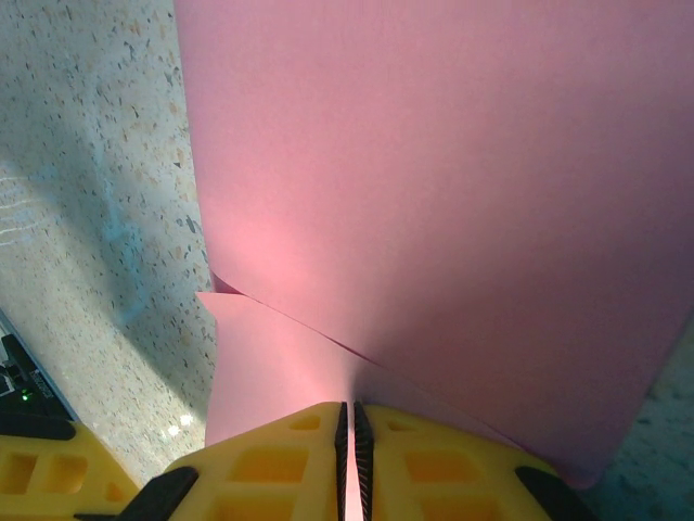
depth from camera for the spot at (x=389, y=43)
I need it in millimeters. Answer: Somewhere near 60 mm.
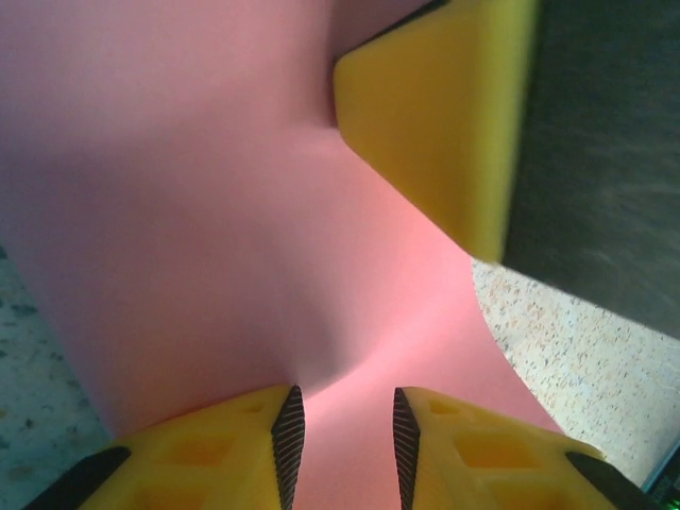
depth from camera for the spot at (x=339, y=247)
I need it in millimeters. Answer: Somewhere near 92 mm.
